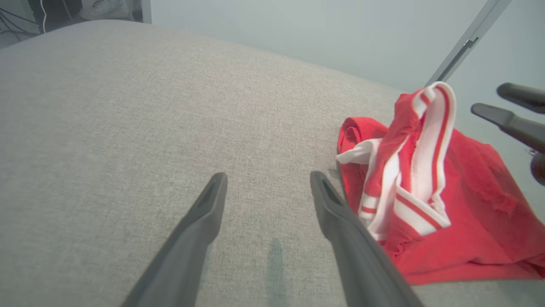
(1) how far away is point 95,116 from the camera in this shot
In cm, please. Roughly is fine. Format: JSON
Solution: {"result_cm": 18}
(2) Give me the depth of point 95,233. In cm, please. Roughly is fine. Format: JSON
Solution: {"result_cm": 12}
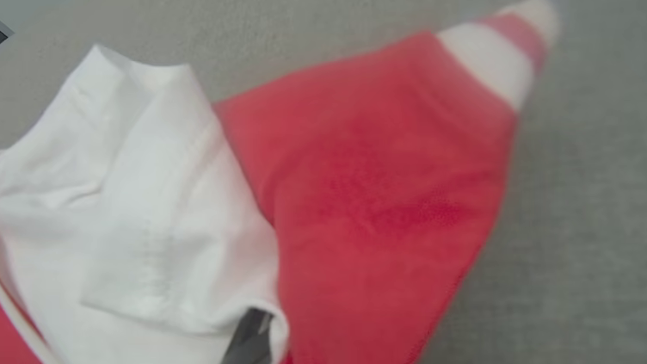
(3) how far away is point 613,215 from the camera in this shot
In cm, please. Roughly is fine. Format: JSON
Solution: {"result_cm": 8}
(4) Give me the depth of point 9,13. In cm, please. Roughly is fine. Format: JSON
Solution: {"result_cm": 70}
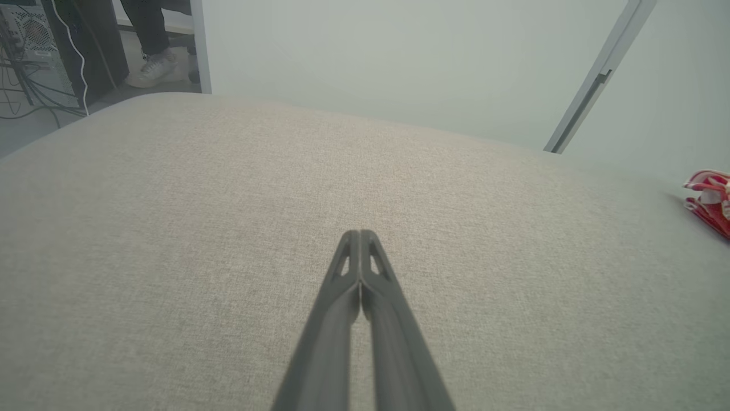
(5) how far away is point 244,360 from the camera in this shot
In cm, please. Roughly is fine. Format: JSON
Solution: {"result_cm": 16}
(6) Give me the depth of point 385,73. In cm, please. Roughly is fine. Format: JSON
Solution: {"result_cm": 70}
